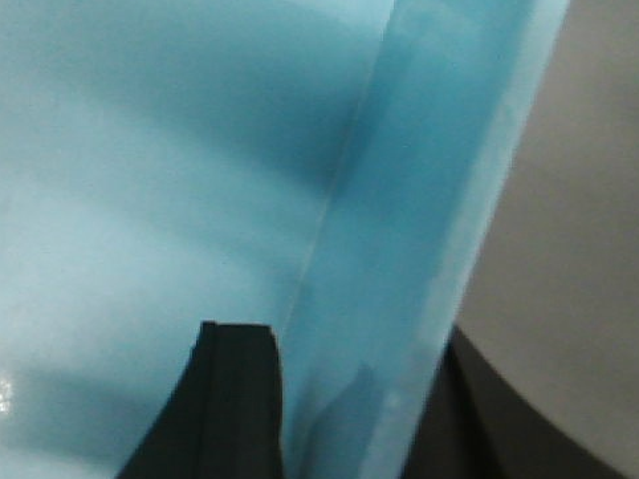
For the spot at pixel (151, 435) versus the spot at pixel (40, 72), closer to the camera is the spot at pixel (151, 435).
For the spot at pixel (341, 114) versus the spot at pixel (468, 414), closer to the camera is the spot at pixel (468, 414).
The spot at pixel (40, 72) and the spot at pixel (329, 55) sit about 0.083m from each other.
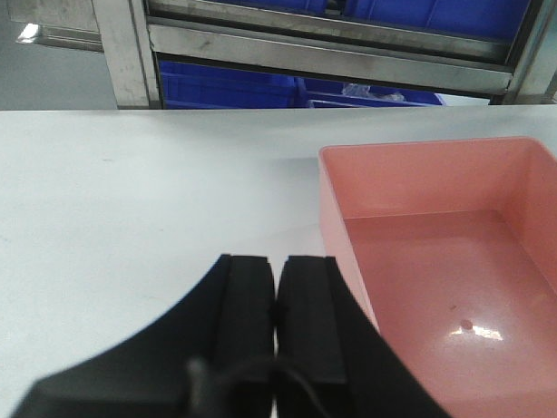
For the spot at pixel (320, 40) versus the spot at pixel (136, 208), closer to the camera is the spot at pixel (136, 208).
For the spot at pixel (356, 296) versus the spot at pixel (206, 270), closer to the camera is the spot at pixel (356, 296).
The spot at pixel (356, 296) and the spot at pixel (161, 363) sit about 0.287m from each other.
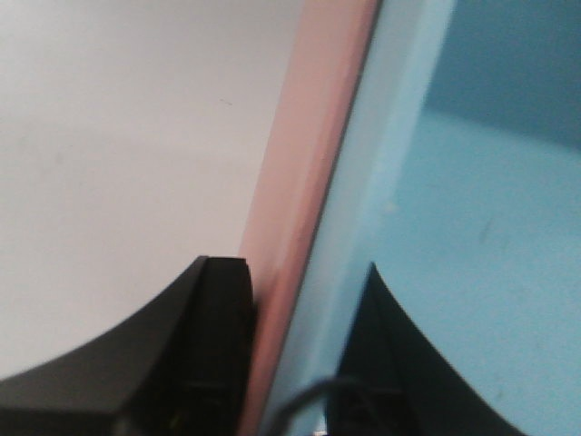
For the spot at pixel (463, 90) versus the spot at pixel (325, 116), closer to the camera is the spot at pixel (325, 116).
For the spot at pixel (509, 56) versus the spot at pixel (341, 289), closer to the camera is the spot at pixel (341, 289).
The spot at pixel (341, 289) and the spot at pixel (377, 396) sit about 0.017m from each other.
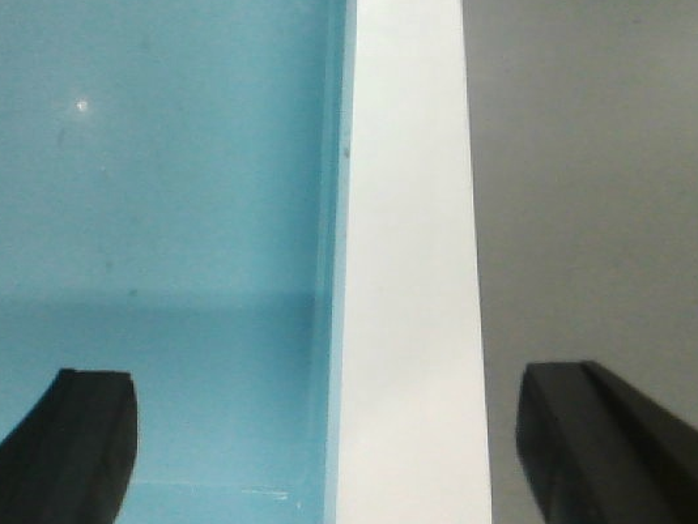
For the spot at pixel (331, 115) versus the spot at pixel (49, 486), closer to the camera is the spot at pixel (49, 486).
For the spot at pixel (629, 433) versus the spot at pixel (52, 367), closer to the camera is the spot at pixel (629, 433).
The spot at pixel (672, 499) and the spot at pixel (52, 367) sit about 0.280m from each other.
